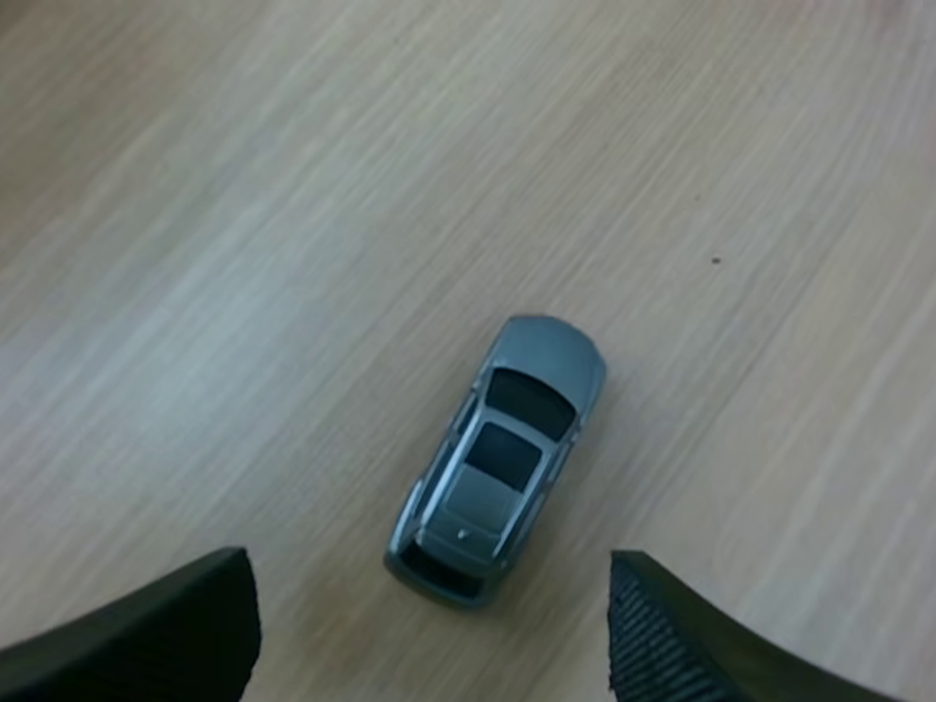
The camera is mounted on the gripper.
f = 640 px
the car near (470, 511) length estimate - 6.5cm
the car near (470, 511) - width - 2.4cm
